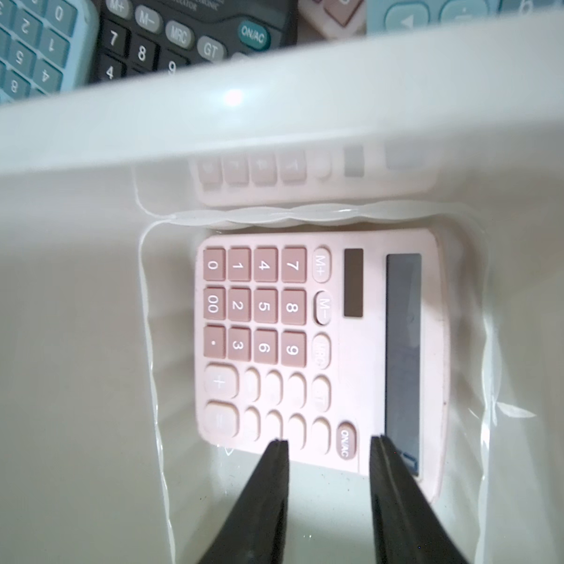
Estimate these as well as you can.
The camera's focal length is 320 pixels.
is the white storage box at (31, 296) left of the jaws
Yes.

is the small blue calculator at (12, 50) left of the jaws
Yes.

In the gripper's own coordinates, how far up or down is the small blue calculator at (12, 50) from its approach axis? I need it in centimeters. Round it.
Up 12 cm.

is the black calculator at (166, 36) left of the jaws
Yes.

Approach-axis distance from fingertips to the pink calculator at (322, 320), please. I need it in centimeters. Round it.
~8 cm.

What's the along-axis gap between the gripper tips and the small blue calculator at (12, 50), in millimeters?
~164 mm.

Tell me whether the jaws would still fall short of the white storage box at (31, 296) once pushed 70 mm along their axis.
No.

